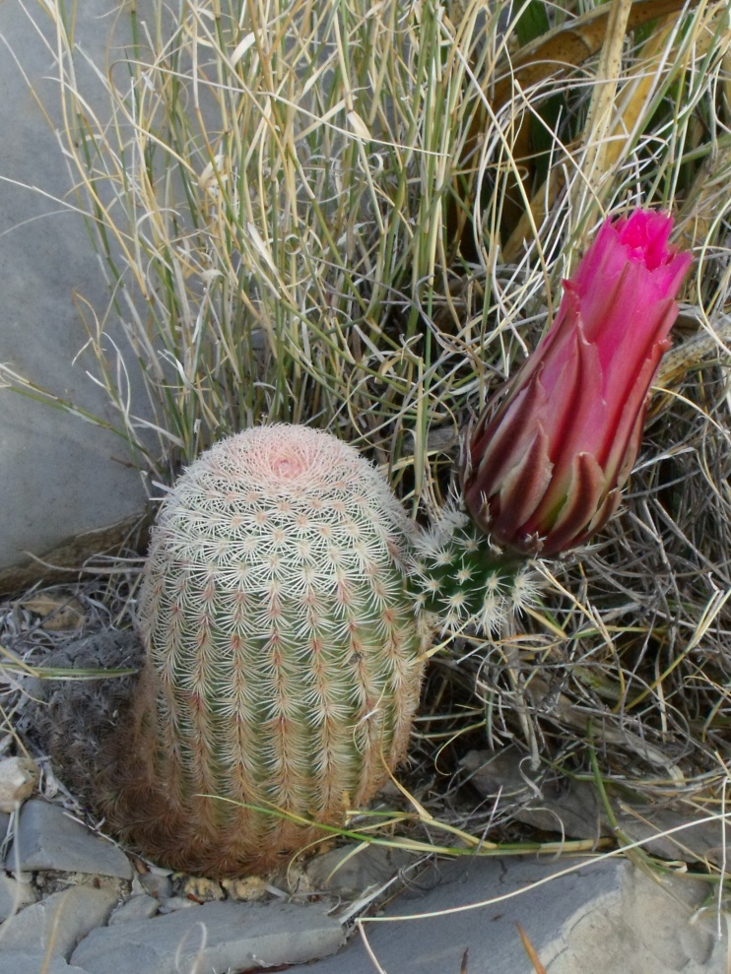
[request] Depth estimate for the pink flower, please. I need it in centimetres. No need to be exact.
[reply] 27 cm
[request] Can you tell how far the gray rock at x=62, y=845 is from the camera, in centimetres? No need to be exact.
[reply] 34 cm
[request] Camera-to-spot at x=725, y=502 range, in centimetres? No need to be exact.
[reply] 36 cm
